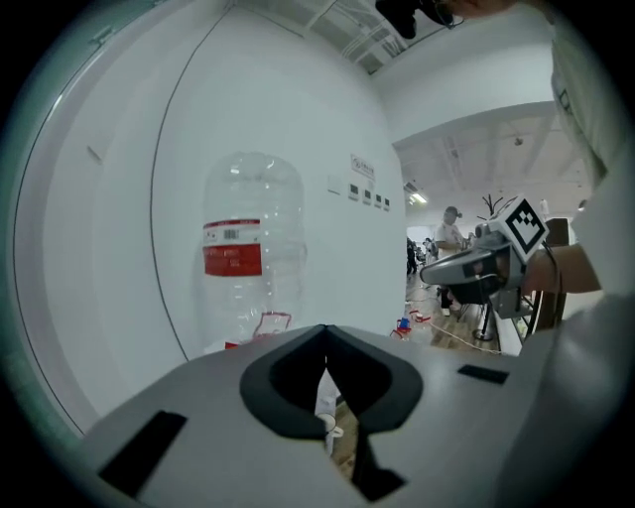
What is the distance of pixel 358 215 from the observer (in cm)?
87.6

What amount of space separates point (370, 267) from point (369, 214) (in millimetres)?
349

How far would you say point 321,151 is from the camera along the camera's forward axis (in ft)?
2.309

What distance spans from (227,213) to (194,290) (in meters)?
0.343

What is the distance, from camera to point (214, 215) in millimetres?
244

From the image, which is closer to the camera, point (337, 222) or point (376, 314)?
point (337, 222)

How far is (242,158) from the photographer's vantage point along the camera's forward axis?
0.817ft

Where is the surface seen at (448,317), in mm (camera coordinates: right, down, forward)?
(2091, 1023, 1852)

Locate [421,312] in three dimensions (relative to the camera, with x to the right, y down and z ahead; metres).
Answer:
(1.783, 1.022, 2.218)

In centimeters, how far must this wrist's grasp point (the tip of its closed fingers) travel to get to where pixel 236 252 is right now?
20.9

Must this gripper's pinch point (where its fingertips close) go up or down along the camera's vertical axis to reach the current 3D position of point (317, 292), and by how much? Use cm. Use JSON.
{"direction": "down", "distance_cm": 13.1}

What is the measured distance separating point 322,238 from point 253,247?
490mm

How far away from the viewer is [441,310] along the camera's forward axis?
7.041 ft

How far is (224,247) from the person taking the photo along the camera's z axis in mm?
241

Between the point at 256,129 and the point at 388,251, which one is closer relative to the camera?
the point at 256,129

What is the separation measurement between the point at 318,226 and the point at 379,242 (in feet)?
1.763

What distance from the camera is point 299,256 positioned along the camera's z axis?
0.347 metres

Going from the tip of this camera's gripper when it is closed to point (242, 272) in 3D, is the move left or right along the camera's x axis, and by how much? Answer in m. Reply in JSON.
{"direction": "left", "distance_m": 0.142}

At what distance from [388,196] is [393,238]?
0.343m

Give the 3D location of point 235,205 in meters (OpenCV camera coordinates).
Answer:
(-0.149, -0.086, 0.241)

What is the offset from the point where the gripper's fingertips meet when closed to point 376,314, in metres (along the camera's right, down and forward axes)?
(0.416, 0.393, 0.909)

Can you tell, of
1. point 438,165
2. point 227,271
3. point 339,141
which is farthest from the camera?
point 438,165

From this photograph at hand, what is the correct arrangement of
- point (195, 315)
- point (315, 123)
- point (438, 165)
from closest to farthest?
1. point (195, 315)
2. point (315, 123)
3. point (438, 165)

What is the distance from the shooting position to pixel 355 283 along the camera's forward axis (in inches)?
34.11

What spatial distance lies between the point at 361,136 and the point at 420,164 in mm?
3661

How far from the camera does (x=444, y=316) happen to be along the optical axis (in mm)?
1913

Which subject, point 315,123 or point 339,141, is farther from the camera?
point 339,141
